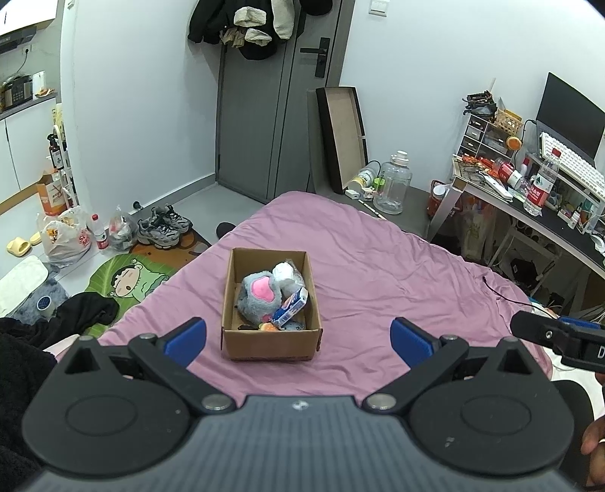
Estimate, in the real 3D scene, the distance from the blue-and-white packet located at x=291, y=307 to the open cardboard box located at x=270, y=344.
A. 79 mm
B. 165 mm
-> A.
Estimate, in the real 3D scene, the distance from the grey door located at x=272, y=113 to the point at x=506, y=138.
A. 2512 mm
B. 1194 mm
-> B.
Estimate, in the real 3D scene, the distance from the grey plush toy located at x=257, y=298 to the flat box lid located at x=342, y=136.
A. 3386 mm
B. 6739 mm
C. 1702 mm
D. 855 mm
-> D.
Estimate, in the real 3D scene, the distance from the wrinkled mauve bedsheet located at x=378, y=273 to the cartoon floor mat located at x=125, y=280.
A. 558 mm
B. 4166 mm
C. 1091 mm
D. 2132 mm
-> C.
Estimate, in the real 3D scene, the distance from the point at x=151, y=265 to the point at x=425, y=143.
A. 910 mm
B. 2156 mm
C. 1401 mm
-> C.
